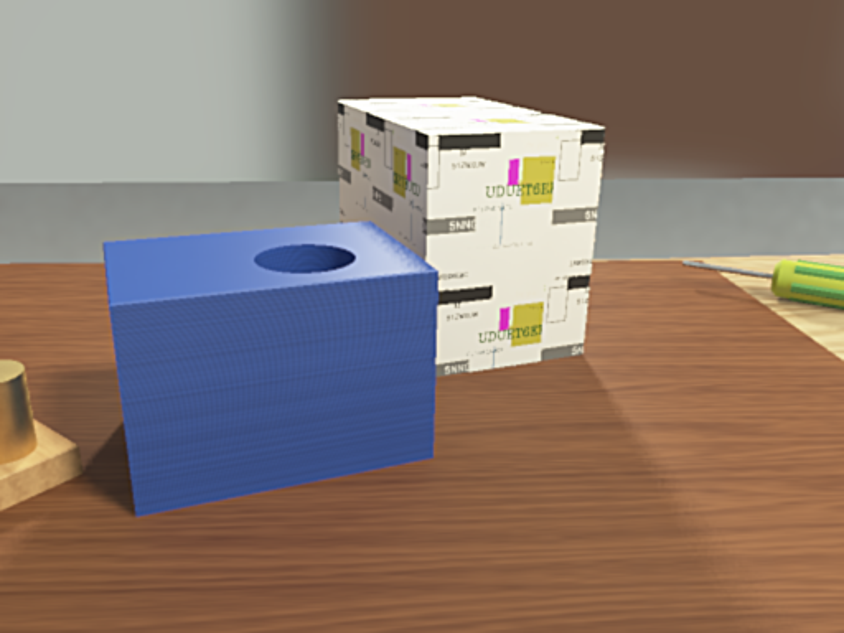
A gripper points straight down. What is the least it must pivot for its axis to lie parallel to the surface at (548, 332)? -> 0°
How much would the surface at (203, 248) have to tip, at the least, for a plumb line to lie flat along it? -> 90°
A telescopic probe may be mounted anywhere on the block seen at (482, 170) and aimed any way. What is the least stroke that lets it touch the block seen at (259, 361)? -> 20 millimetres
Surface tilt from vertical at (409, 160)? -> 0°
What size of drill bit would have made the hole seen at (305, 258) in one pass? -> 32 millimetres
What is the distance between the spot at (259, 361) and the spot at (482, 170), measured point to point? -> 120 millimetres
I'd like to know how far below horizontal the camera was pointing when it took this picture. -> 21°
